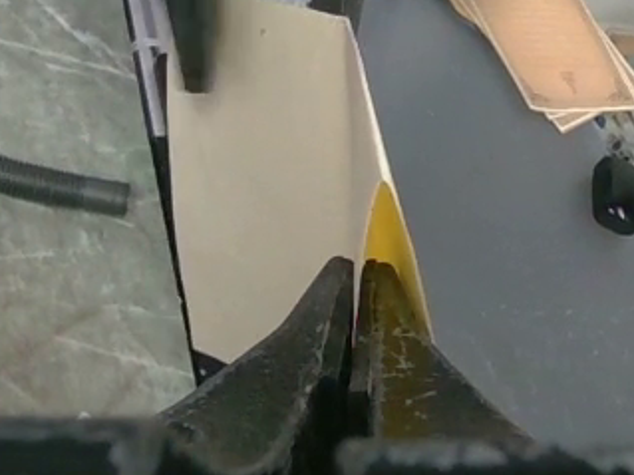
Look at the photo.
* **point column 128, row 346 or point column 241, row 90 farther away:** Point column 128, row 346.
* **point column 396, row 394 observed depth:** 3 in.
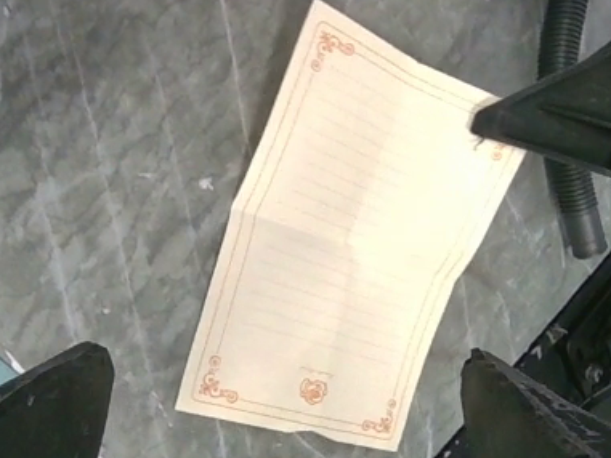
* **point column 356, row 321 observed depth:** 15 in.
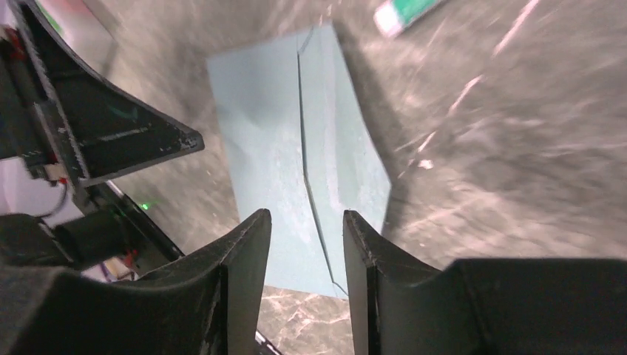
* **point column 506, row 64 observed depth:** 7 in.
